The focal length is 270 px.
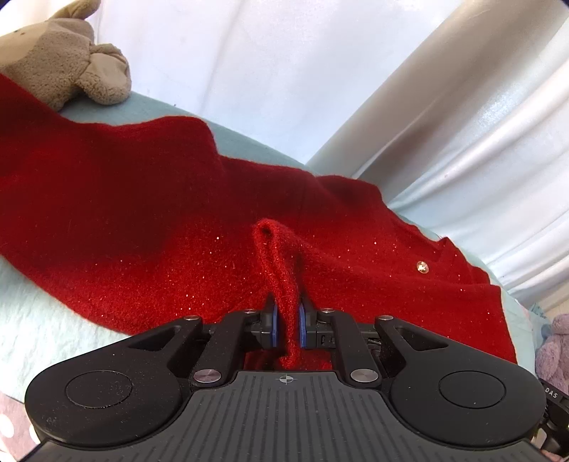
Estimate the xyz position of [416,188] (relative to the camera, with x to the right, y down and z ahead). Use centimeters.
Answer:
(19.6, -7.2, 36.4)

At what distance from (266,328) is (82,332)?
127 mm

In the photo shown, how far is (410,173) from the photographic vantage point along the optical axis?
354mm

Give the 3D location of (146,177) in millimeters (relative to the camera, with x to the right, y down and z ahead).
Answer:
(-104, -44, 178)

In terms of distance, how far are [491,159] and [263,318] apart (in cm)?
38.3

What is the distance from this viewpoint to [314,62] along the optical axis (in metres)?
0.248

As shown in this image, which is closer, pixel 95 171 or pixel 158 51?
pixel 95 171

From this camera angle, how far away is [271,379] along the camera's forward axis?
0.060 metres

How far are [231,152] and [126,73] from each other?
19.6 cm

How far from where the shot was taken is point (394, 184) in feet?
1.226

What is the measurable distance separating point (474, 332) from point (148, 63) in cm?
55.9

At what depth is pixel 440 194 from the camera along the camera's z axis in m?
0.367

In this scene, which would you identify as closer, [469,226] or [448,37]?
[448,37]

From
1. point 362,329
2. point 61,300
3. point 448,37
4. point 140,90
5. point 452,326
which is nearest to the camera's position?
point 362,329

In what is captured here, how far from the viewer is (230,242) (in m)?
0.188

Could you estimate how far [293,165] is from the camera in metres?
0.304

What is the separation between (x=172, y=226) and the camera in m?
0.176

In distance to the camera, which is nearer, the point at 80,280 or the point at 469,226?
the point at 80,280

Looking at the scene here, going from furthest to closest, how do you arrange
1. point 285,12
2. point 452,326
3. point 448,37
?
point 452,326
point 285,12
point 448,37

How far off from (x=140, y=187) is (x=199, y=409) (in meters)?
0.174

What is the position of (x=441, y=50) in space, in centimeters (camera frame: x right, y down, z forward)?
(16.0, -19.2, 18.9)

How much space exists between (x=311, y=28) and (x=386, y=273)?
10.50 inches

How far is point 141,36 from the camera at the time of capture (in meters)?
0.239
